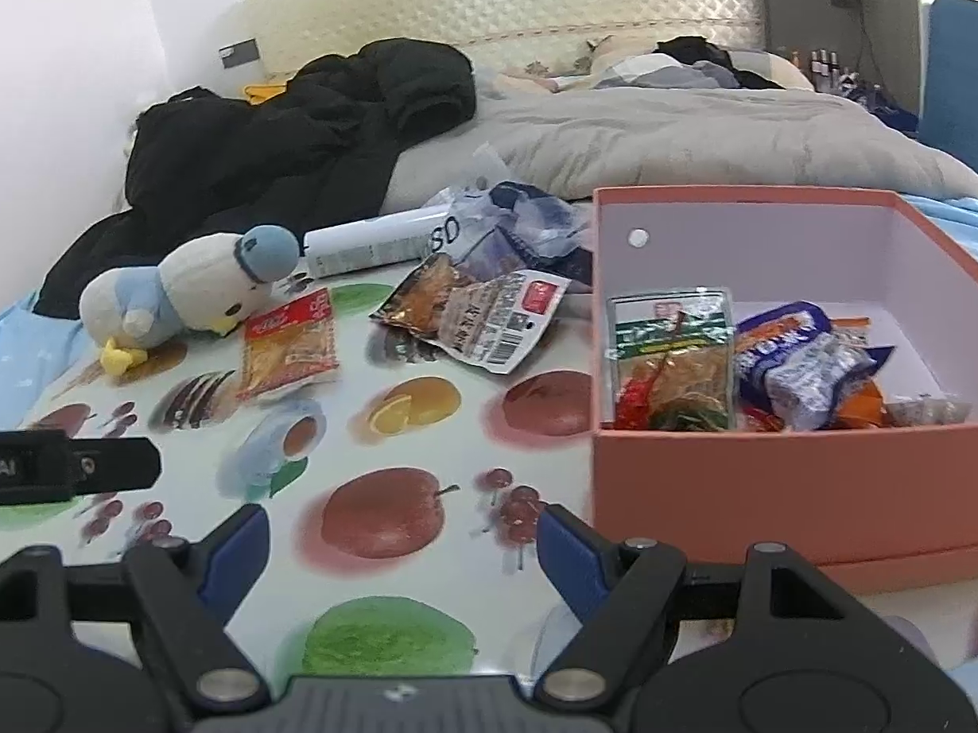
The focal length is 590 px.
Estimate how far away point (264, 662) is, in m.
0.291
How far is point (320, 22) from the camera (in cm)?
179.3
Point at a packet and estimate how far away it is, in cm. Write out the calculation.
Location: (289, 343)
Edges: (242, 366), (334, 327)
Size in pixels = √((334 - 242)² + (366 - 327)²) = 100 px
Actual size ≈ 10.0 cm
Depth = focal length · actual size / size in pixels = 590 · 10.0 / 100 = 59.0 cm
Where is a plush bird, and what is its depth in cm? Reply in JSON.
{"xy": [210, 282], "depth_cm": 59.5}
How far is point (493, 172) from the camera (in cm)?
70.5
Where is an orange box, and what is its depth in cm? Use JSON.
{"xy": [894, 508], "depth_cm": 19.4}
